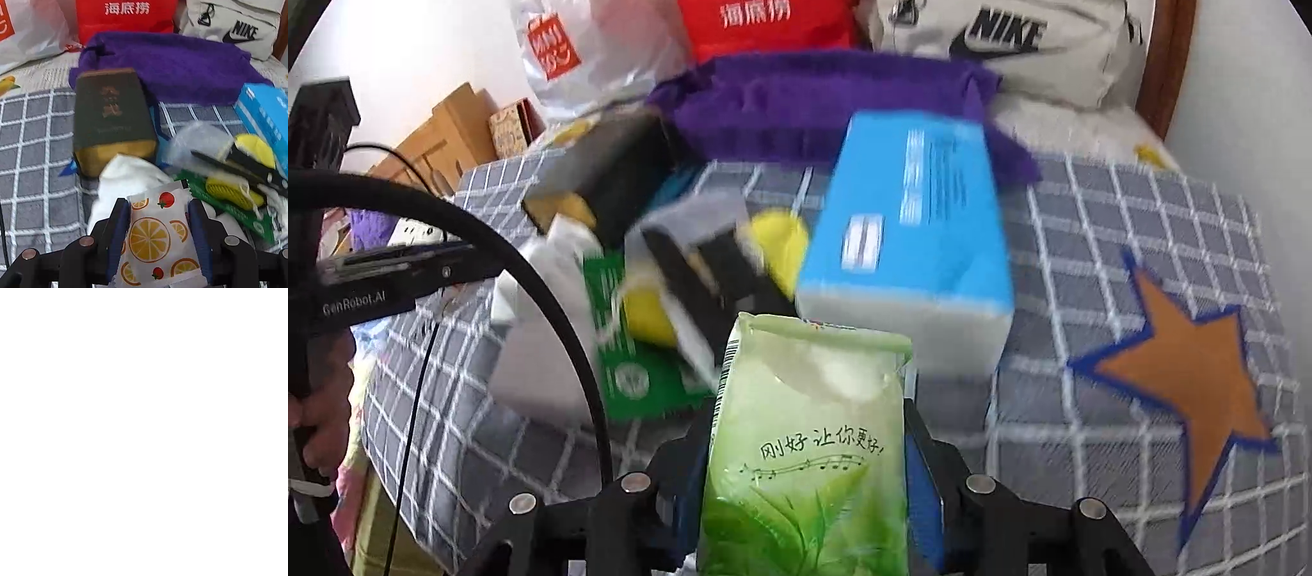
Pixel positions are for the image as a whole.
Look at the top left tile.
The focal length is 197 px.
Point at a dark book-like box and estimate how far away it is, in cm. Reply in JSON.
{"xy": [112, 117], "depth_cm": 17.8}
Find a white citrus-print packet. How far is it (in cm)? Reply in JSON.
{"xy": [156, 239], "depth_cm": 10.2}
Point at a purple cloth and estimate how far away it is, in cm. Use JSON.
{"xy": [171, 63], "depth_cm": 35.9}
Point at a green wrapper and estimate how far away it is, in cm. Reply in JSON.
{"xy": [232, 207], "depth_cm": 17.9}
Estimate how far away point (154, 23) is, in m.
0.378
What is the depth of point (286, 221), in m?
0.185
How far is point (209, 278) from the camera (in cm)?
6.2
